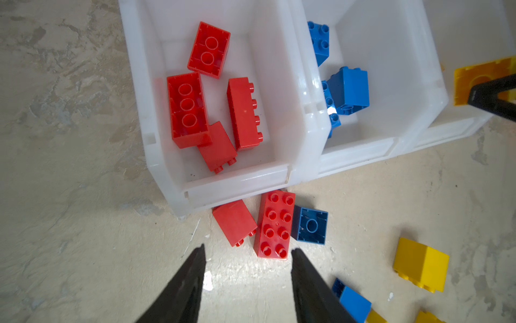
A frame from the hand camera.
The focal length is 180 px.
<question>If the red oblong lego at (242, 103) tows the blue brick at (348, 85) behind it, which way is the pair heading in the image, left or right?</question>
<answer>left</answer>
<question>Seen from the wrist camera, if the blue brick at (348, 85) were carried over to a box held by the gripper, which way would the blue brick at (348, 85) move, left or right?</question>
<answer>left</answer>
